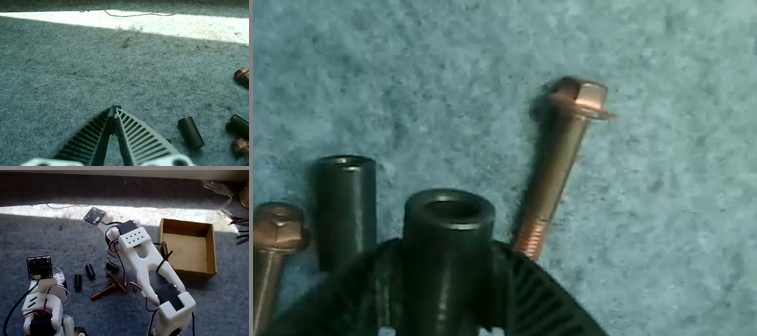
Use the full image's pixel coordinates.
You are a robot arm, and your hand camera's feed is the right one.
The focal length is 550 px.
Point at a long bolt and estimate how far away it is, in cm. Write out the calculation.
Location: (555, 164)
Edges: (519, 223), (594, 82)
Size in the image = sqrt((594 - 519)^2 + (223 - 82)^2) = 160 px
Real size ≈ 5.2 cm
Distance from the camera = focal length * real size / size in the image = 550 * 5.2 / 160 = 17.9 cm
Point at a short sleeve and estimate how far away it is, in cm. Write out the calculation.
Location: (344, 209)
Edges: (313, 213), (376, 213)
Size in the image = 376 - 313 = 63 px
Real size ≈ 1.9 cm
Distance from the camera = focal length * real size / size in the image = 550 * 1.9 / 63 = 16.6 cm
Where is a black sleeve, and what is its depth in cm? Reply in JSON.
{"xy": [447, 312], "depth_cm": 11.3}
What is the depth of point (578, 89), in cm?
16.1
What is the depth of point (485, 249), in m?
0.114
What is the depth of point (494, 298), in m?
0.115
